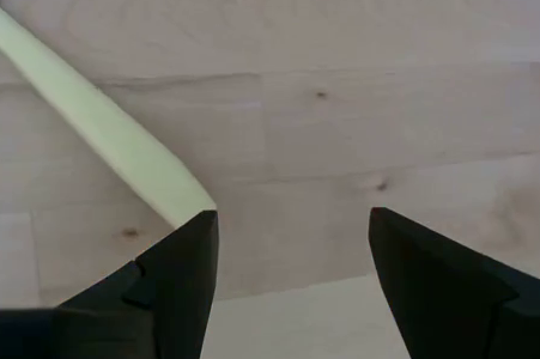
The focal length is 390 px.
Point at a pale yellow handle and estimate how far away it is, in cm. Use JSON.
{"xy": [151, 169], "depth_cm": 14.2}
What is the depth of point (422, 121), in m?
0.18
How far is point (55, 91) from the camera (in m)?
0.14
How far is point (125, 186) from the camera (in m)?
0.15
